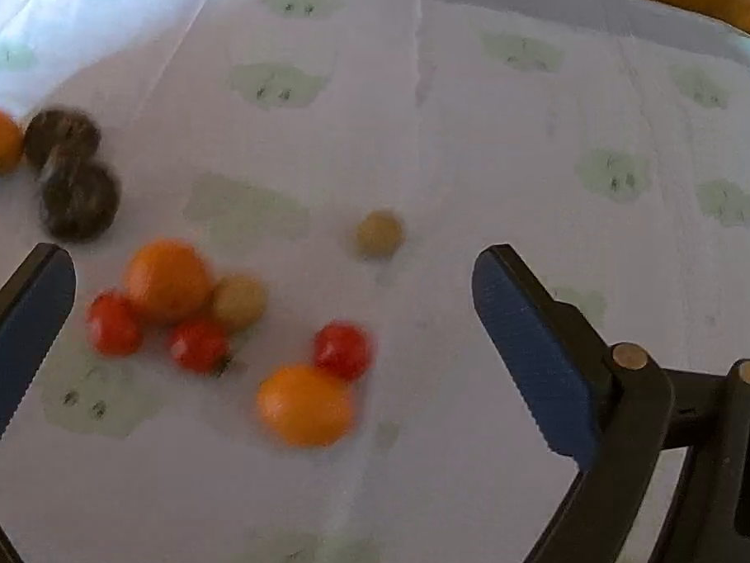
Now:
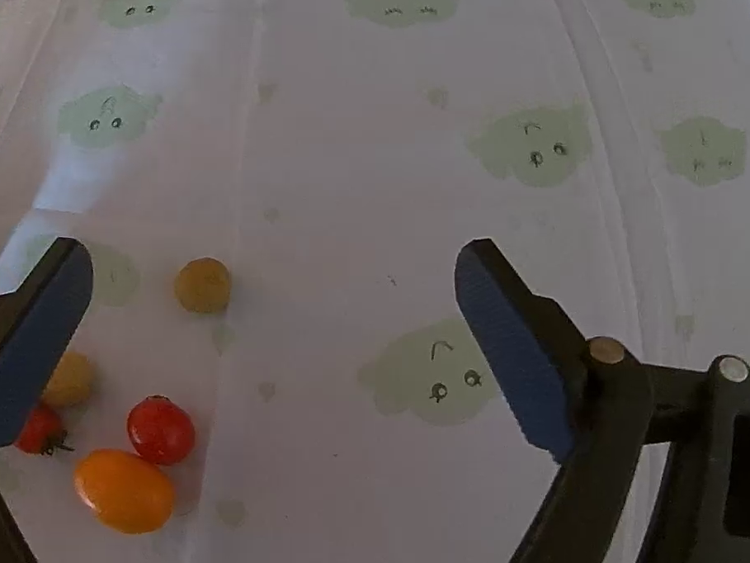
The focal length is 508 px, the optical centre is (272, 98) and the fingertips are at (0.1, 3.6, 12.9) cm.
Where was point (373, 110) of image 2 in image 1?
[503, 126]
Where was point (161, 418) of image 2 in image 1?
[347, 338]
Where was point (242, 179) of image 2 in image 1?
[404, 157]
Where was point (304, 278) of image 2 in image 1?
[456, 239]
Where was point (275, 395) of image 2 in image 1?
[432, 332]
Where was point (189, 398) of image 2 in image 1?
[366, 325]
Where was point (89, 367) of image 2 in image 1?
[262, 292]
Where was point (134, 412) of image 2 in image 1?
[323, 331]
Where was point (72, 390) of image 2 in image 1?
[248, 312]
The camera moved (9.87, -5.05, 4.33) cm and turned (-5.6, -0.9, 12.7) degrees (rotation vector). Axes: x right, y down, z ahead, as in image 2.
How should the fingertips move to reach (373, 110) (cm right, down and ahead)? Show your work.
In image 1: (503, 126)
Lens distortion: too large to triangulate
Depth by eye ~ 25.7 cm
Right of the camera = (x - centre x) * depth / focal length = (373 - 272) * 25.7 / 508 = 5.1 cm
Down from the camera = (y - centre y) * depth / focal length = (110 - 98) * 25.7 / 508 = 0.6 cm
From the fingertips = (right, down, depth) - fingertips = (5.1, 0.6, 25.7) - (0.1, 3.6, 12.9) = (5.0, -3.0, 12.8) cm
Between the fingers? no
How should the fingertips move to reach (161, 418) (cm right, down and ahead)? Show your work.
In image 1: (347, 338)
Lens distortion: too large to triangulate
Depth by eye ~ 16.1 cm
Right of the camera ~ -4.2 cm
Down from the camera ~ 12.0 cm
From the fingertips = (right, down, depth) - fingertips = (-4.2, 12.0, 16.1) - (0.1, 3.6, 12.9) = (-4.3, 8.4, 3.2) cm
Between the fingers? no
